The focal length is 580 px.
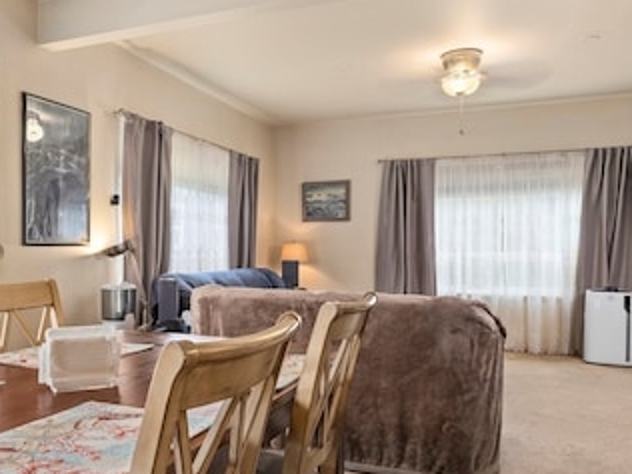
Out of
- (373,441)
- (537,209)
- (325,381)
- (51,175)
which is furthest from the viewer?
(537,209)

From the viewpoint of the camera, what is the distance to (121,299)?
3879 mm

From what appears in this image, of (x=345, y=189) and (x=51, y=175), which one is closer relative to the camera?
(x=51, y=175)

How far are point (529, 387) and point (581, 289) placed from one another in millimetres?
1816

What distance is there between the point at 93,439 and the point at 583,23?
4.32 meters

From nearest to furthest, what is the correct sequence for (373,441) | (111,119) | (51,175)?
(373,441) → (51,175) → (111,119)

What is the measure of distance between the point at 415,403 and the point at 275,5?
6.98ft

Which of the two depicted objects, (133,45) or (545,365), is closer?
(133,45)

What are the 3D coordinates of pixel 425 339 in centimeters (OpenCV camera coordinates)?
(49, 48, 280)

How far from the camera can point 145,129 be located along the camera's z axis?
4.57 metres

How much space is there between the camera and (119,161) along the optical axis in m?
4.29

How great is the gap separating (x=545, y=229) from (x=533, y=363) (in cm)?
144

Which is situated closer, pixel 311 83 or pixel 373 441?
pixel 373 441

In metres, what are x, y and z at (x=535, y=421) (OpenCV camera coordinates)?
(1.37, 1.19, 3.94)

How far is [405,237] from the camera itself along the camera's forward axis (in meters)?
6.85

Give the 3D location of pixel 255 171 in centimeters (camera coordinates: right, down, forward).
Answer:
(-73, -74, 662)

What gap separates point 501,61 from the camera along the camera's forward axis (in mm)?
5055

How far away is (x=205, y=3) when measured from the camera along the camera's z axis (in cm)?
315

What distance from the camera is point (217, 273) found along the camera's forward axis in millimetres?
5194

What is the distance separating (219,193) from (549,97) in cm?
347

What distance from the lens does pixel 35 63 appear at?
3523 millimetres

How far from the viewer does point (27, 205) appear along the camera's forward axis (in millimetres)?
3406

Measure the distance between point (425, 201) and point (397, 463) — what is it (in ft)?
14.2
